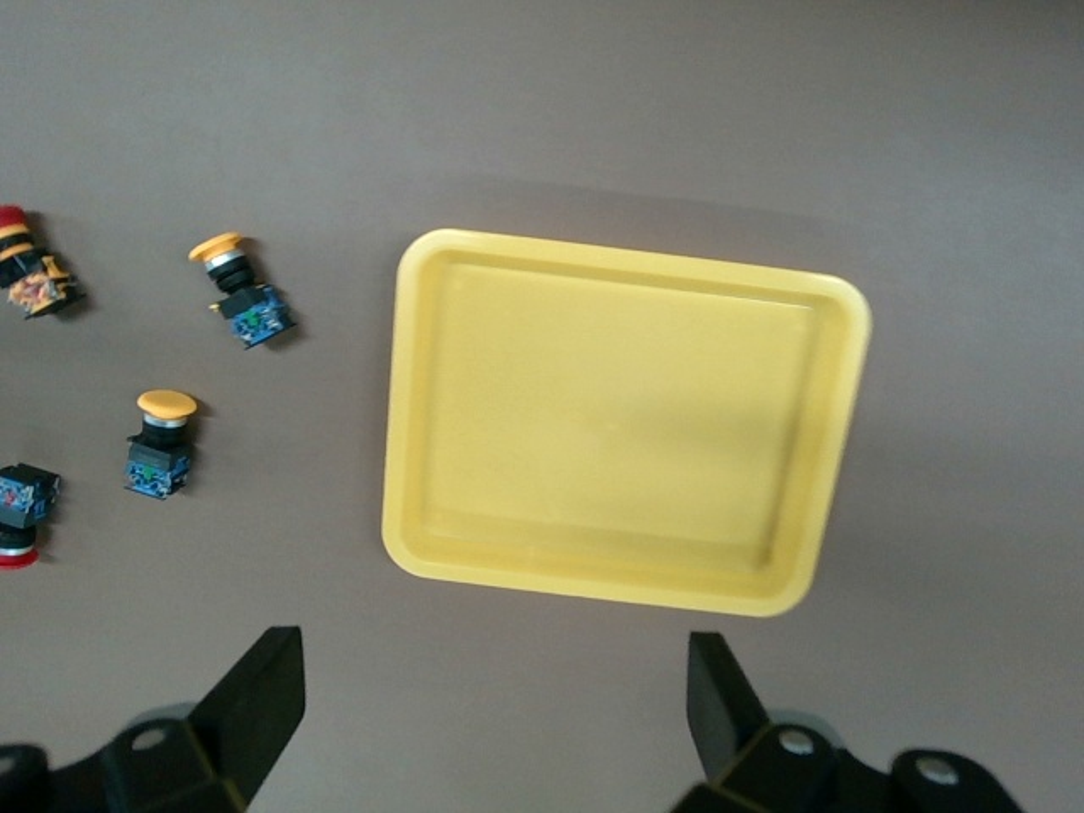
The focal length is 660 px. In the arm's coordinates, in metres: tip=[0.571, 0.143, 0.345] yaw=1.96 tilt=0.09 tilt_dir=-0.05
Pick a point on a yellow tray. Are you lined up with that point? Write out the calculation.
Yellow tray: at (619, 422)
Going straight down, the gripper lands at: (544, 398)
Error right in the image ≈ 0.057 m
Error up in the image ≈ -0.019 m
Image right, in the arm's axes = (cos(yaw), sin(yaw)) = (cos(1.96), sin(1.96)) = (-0.379, 0.925)
Image up, in the arm's axes = (-sin(yaw), cos(yaw)) = (-0.925, -0.379)
Move = error right × image right + error up × image up = 0.057 × (-0.379, 0.925) + (-0.019) × (-0.925, -0.379) = (-0.004, 0.060) m
Target = tip + move = (0.571, 0.143) + (-0.004, 0.060) = (0.567, 0.203) m
Length of the move = √((-0.004)² + 0.060²) = 0.060 m
Lined up (within 0.02 m)? 0.060 ≥ 0.02, so no
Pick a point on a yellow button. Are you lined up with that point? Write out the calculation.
Yellow button: at (166, 405)
Going straight down, the gripper lands at: (544, 398)
Error right in the image ≈ -0.279 m
Error up in the image ≈ 0.002 m
Image right, in the arm's axes = (cos(yaw), sin(yaw)) = (cos(1.96), sin(1.96)) = (-0.379, 0.925)
Image up, in the arm's axes = (-sin(yaw), cos(yaw)) = (-0.925, -0.379)
Move = error right × image right + error up × image up = -0.279 × (-0.379, 0.925) + 0.002 × (-0.925, -0.379) = (0.104, -0.259) m
Target = tip + move = (0.571, 0.143) + (0.104, -0.259) = (0.675, -0.116) m
Length of the move = √(0.104² + (-0.259)²) = 0.279 m
Lined up (within 0.02 m)? 0.279 ≥ 0.02, so no
